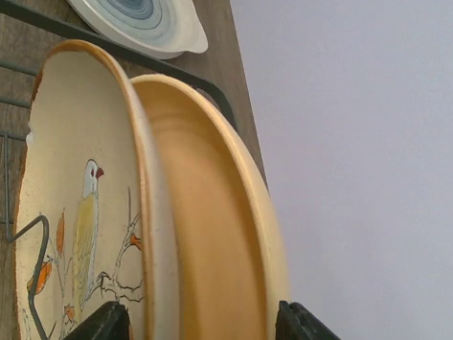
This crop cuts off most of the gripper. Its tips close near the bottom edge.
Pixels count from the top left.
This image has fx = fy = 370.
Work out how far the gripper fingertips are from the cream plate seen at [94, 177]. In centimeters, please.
8.5 centimeters

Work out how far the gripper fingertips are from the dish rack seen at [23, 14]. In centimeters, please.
17.6 centimeters

